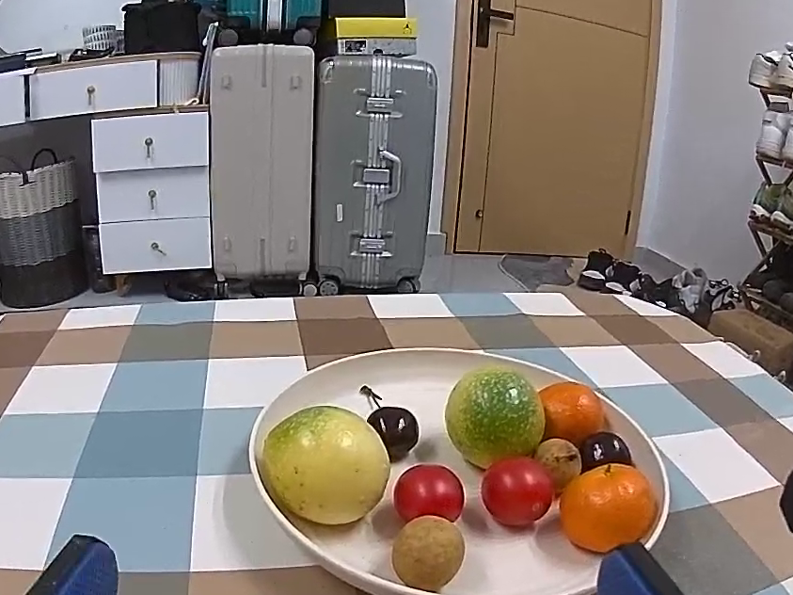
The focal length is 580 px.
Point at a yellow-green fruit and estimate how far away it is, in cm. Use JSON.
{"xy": [323, 467], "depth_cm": 22.0}
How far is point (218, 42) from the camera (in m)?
1.419
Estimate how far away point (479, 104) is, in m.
2.024
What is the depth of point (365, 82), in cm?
146.8
